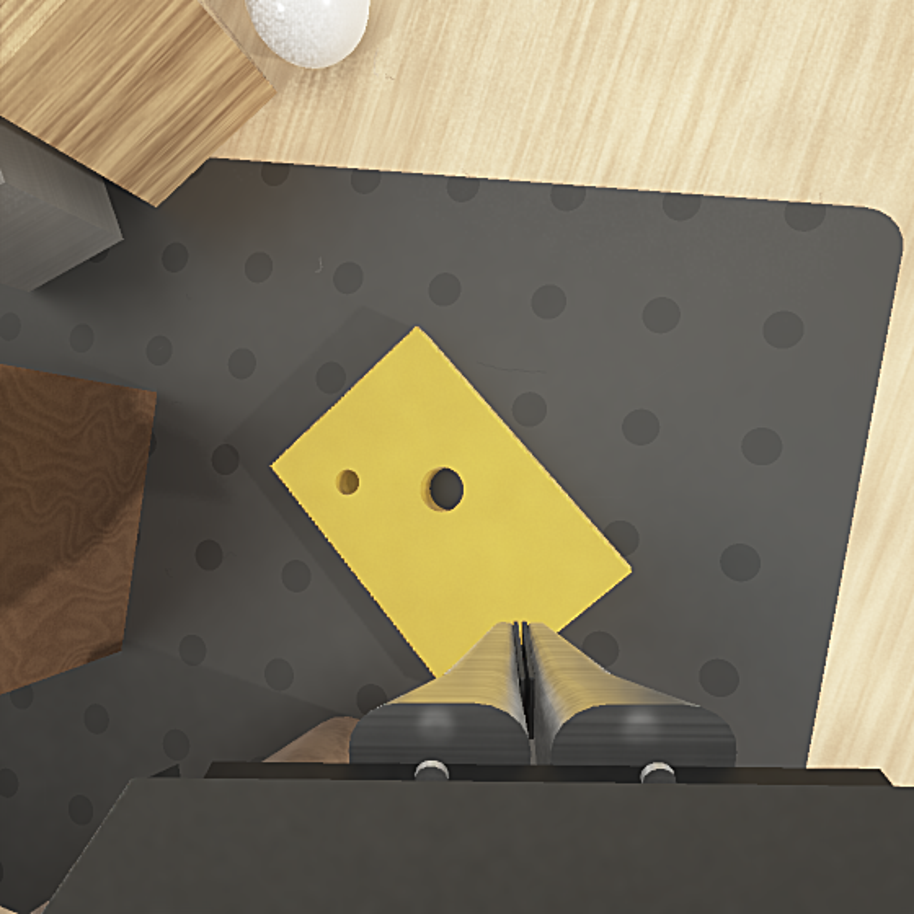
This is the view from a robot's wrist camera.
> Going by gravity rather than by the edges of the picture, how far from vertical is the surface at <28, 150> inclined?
Around 0 degrees
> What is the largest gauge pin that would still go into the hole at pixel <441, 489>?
Around 1.4 centimeters
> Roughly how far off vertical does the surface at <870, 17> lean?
Around 90 degrees
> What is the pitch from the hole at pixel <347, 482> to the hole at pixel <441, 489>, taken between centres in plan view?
Around 3.2 centimeters
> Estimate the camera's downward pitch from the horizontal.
Around 77 degrees
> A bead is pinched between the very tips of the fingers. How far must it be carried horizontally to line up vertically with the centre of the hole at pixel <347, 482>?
Around 7.3 centimeters
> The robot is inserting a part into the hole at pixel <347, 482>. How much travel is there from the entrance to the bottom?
Around 1.0 centimeters
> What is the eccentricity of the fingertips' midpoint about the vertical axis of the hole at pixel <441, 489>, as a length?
Around 4.8 centimeters
